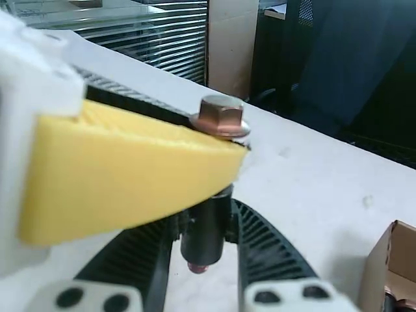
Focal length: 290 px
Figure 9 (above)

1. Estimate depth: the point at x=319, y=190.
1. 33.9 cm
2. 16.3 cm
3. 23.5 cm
1
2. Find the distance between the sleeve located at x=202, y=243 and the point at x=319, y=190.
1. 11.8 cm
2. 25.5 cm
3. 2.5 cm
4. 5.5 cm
2
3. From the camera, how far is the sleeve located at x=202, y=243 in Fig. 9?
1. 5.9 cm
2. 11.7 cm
2
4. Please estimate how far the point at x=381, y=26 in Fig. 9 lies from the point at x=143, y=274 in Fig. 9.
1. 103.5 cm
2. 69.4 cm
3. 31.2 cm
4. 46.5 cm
4
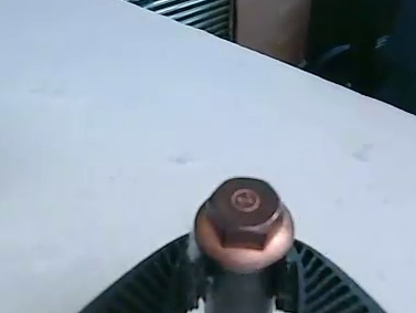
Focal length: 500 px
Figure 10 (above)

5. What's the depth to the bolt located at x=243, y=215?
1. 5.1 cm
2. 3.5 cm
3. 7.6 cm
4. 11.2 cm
4
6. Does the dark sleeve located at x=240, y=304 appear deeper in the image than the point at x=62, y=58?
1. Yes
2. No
2
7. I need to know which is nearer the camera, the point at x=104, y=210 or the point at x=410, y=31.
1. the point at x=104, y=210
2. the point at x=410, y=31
1
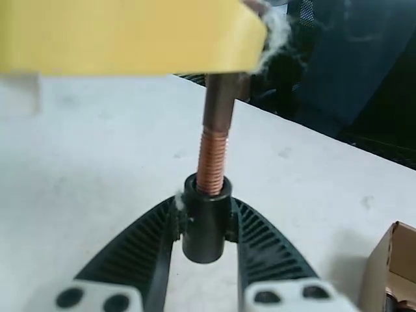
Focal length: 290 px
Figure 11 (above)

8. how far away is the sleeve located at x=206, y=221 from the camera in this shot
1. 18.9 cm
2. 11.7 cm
2
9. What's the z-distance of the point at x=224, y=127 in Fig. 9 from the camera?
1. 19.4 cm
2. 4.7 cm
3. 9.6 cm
3
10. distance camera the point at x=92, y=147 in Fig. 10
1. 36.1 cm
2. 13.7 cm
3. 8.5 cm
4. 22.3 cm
1
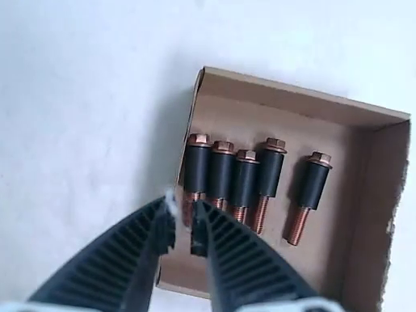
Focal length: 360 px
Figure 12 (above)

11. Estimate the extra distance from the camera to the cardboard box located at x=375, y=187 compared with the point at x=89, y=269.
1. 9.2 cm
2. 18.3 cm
2
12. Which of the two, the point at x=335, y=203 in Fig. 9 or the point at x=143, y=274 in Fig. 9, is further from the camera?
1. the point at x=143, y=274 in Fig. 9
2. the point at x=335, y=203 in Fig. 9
2
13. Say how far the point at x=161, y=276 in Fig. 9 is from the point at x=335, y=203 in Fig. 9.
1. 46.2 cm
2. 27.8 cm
2
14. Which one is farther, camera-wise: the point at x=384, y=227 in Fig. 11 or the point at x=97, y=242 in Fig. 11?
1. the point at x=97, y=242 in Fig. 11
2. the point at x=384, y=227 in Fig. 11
2
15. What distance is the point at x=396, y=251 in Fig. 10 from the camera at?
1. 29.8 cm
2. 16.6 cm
1
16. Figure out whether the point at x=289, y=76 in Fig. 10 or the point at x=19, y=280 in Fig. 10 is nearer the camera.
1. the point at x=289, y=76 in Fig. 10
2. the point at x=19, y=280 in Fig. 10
2
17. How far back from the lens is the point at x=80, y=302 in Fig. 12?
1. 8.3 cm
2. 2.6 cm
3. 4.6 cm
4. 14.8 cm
1
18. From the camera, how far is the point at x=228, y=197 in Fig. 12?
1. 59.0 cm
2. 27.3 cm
2
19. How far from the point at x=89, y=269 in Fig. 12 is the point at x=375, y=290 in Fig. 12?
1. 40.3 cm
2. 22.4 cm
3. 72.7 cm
2
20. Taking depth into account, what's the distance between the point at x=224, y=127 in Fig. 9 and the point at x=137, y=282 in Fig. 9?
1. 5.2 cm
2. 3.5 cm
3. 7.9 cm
1
